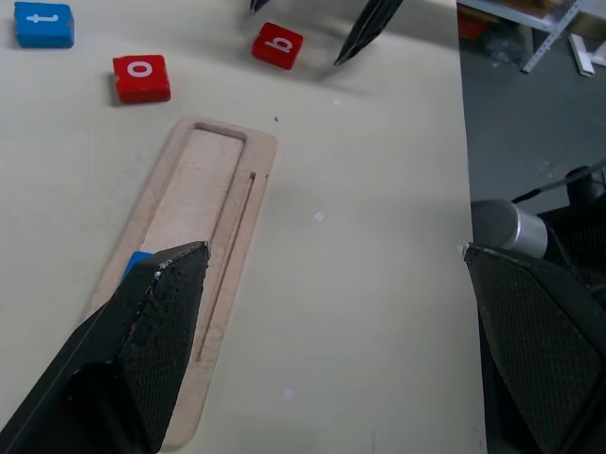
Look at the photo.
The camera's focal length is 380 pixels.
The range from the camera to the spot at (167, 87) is 9.0 in.
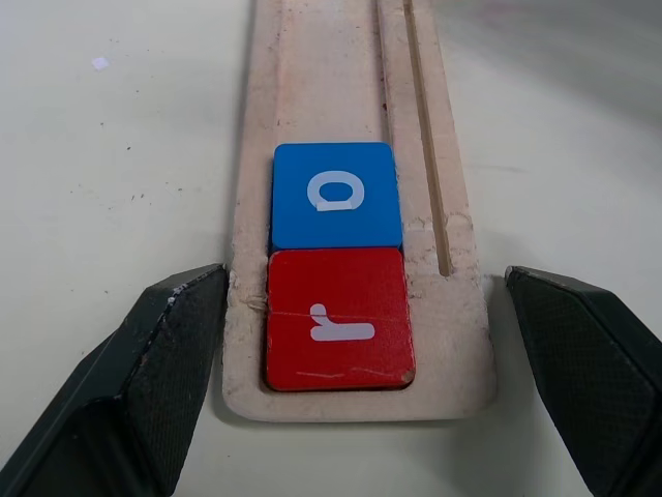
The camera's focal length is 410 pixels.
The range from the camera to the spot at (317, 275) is 3.6 in.
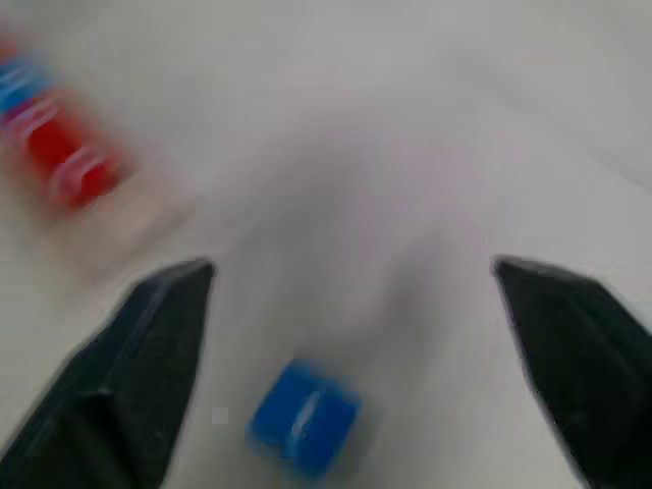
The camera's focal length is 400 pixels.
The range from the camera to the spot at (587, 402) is 2.7 in.
